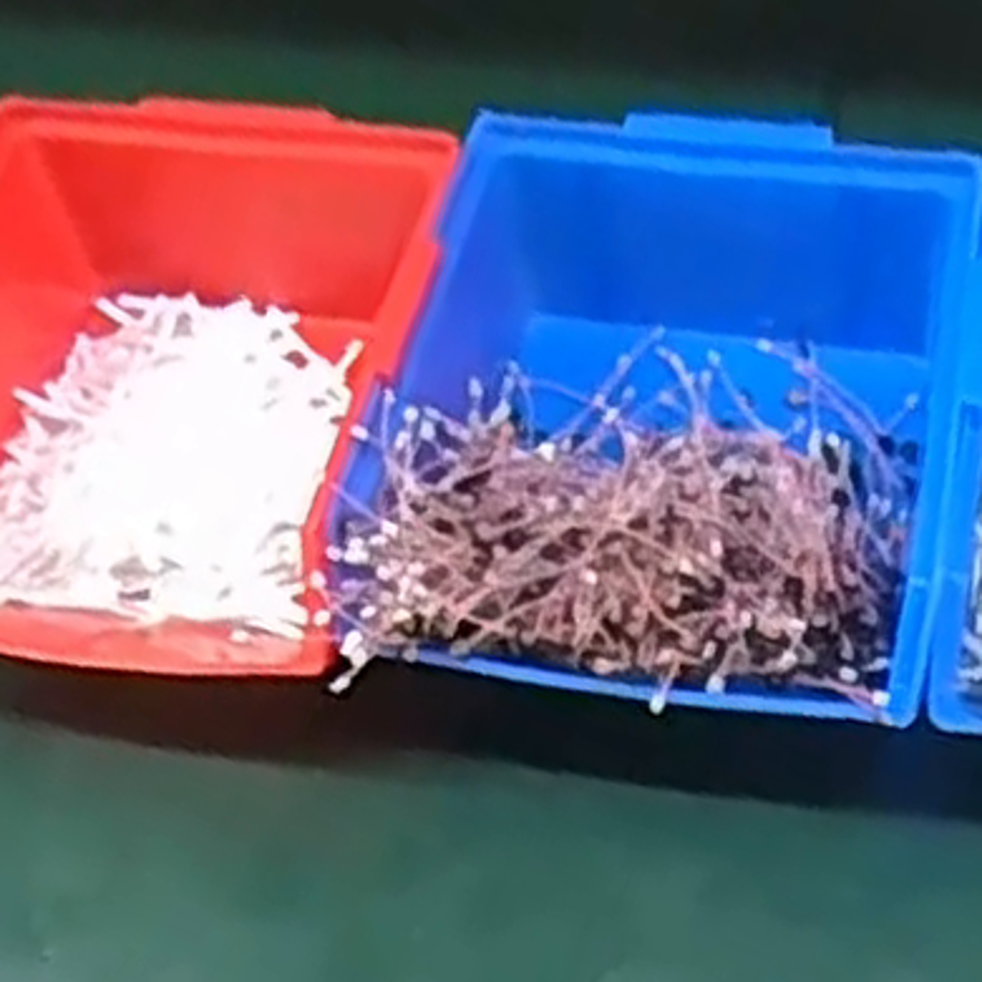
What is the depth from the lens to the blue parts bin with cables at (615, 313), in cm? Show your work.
Edge pixels: (342, 473), (936, 547)
Real size across the view ≈ 13.5 cm
Apparent size = √((936 - 342)² + (547 - 473)²) = 599 px
Focal length ≈ 1670 px
Depth = focal length · real size / apparent size = 1670 · 13.5 / 599 = 37.6 cm
